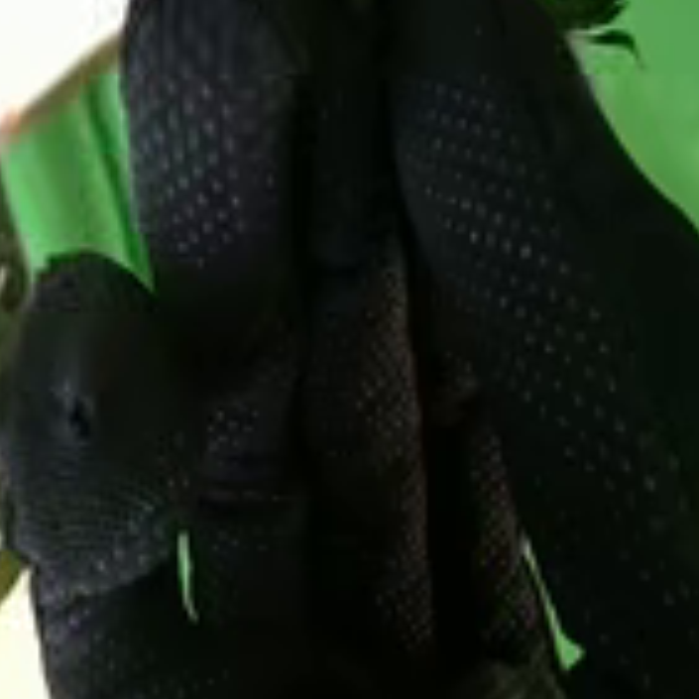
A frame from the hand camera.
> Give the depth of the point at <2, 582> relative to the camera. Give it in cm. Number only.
294.8
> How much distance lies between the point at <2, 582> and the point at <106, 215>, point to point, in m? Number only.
2.253
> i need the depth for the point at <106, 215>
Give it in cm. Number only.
132.6
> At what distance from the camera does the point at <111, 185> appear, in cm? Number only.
132.4
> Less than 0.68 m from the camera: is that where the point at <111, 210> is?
no
